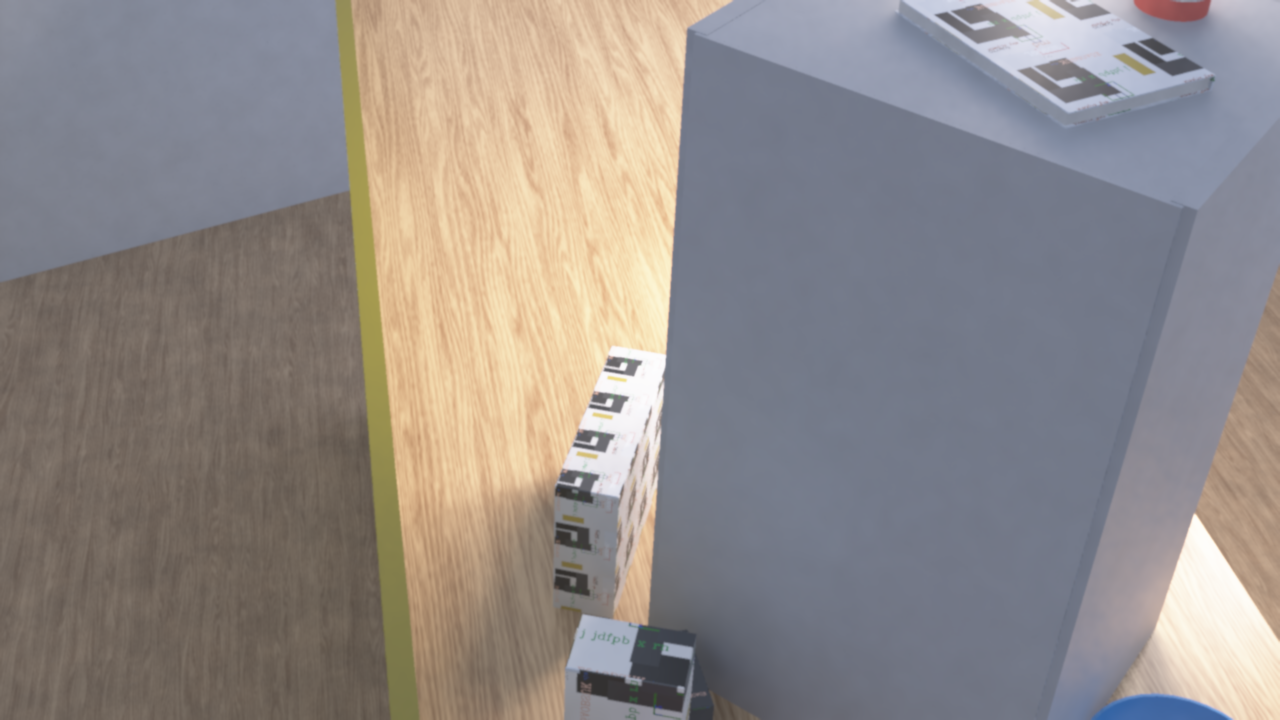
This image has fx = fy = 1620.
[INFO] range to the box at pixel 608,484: 143 cm
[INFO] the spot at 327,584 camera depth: 272 cm
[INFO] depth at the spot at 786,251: 114 cm
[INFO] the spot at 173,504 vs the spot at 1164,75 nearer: the spot at 1164,75
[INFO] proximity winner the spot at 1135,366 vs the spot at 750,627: the spot at 1135,366
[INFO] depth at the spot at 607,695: 125 cm
